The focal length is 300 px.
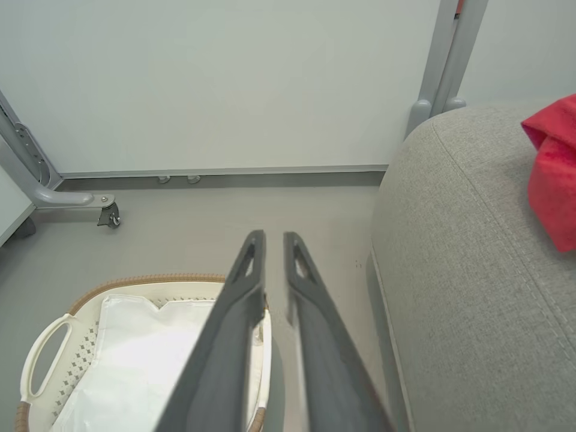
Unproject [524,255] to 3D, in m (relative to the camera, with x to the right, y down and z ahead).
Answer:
(0.170, 0.028, 0.223)

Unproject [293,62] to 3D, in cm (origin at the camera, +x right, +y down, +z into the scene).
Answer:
(1.1, -30.1, 57.8)

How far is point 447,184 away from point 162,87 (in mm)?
582

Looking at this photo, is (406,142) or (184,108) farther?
(184,108)

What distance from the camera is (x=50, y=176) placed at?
760mm

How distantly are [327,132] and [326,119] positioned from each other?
33mm

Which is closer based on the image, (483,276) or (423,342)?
(483,276)

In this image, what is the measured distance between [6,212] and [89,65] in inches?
15.22

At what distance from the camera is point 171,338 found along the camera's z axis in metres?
0.461

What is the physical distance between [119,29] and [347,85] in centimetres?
46.3

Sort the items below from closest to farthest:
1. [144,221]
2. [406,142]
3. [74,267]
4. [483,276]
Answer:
1. [483,276]
2. [406,142]
3. [74,267]
4. [144,221]

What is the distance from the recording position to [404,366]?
13.60 inches

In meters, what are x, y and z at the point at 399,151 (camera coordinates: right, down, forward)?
(0.156, -0.091, 0.429)

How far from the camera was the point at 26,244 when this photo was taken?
2.291 feet

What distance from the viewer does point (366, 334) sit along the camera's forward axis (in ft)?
1.675

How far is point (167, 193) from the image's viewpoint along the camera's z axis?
81.3 cm

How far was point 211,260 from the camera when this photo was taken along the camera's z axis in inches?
25.08

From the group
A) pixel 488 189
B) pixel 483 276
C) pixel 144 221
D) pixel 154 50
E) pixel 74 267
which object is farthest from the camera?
pixel 144 221

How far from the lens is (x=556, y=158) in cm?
21.4

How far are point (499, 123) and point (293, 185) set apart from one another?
527mm

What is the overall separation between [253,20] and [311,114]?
215mm

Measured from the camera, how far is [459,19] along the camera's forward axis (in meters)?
0.534

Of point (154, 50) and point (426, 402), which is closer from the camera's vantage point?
point (426, 402)
